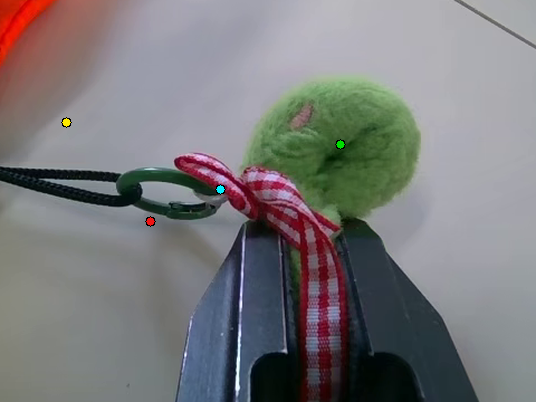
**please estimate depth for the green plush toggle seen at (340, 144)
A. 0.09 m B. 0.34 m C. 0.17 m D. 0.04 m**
A. 0.09 m

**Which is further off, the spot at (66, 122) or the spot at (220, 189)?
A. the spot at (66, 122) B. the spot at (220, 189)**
A. the spot at (66, 122)

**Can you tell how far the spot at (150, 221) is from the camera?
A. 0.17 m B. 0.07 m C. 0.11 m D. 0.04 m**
C. 0.11 m

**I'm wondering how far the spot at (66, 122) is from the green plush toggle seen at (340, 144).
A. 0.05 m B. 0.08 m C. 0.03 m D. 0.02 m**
B. 0.08 m

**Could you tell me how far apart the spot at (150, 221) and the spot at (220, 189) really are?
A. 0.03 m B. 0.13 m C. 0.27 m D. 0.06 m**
A. 0.03 m

